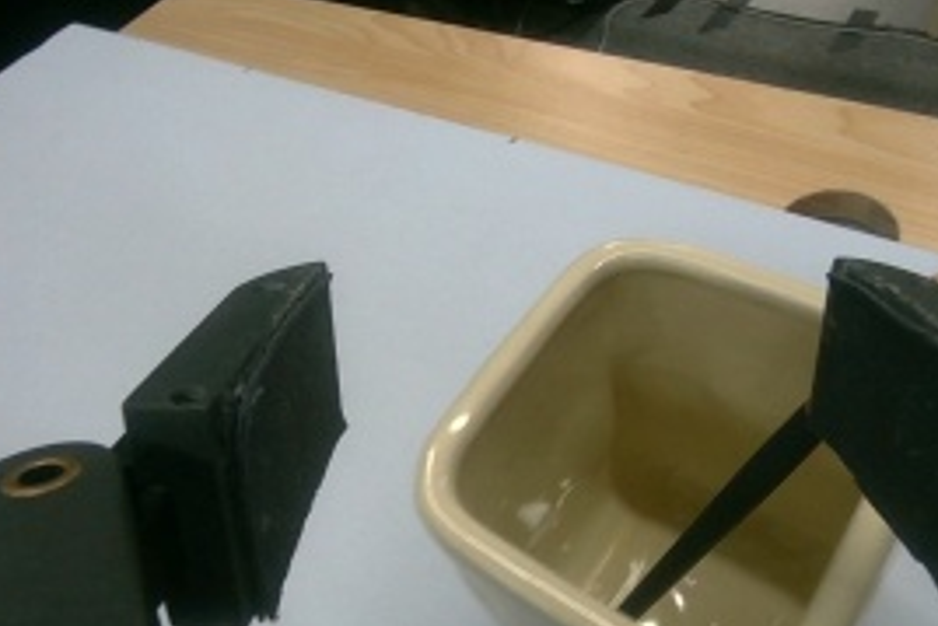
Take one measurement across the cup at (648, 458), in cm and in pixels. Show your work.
Real span ≈ 8.1 cm
Edges: (500, 347), (858, 615)
Span in pixels = √((858 − 500)² + (615 − 347)²) = 447 px
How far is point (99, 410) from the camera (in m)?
0.32
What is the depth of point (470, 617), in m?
0.23
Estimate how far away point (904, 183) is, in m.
0.34
